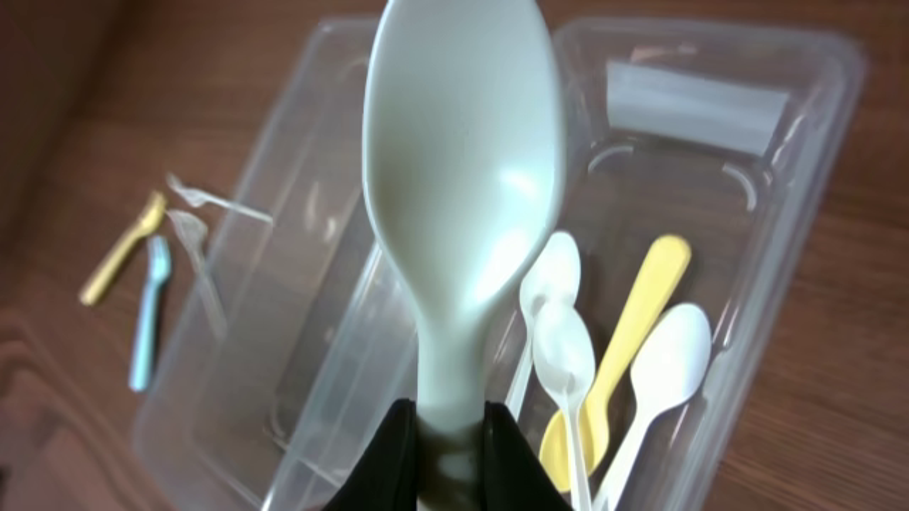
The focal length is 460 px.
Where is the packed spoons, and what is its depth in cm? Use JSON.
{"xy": [641, 354], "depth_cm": 26.7}
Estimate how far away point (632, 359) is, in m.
0.27
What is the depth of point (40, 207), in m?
0.65
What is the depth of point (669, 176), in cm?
29.2
